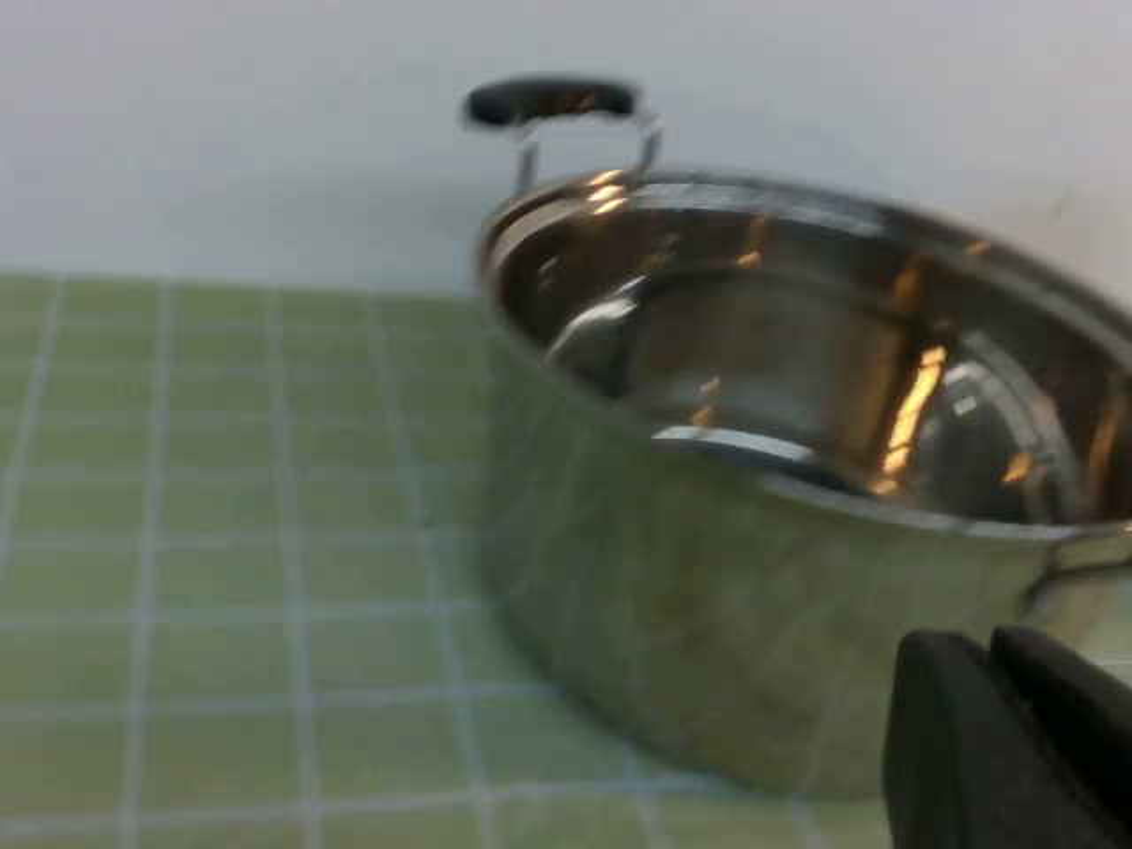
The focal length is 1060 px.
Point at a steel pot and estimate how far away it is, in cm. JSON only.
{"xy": [807, 425], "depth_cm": 47.0}
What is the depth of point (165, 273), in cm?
57.4
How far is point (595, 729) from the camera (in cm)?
37.0
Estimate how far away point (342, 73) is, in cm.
51.9
